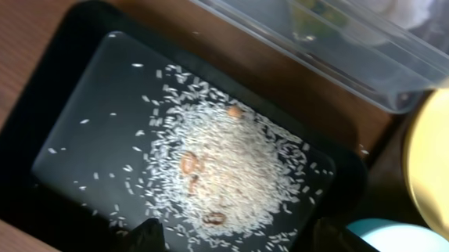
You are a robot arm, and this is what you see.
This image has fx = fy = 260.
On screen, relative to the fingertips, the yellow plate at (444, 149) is higher.
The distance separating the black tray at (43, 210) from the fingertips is 21.5 cm.
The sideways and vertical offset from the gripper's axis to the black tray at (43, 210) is 17.1 cm left and 8.1 cm down.
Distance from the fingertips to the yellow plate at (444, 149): 25.0 cm.
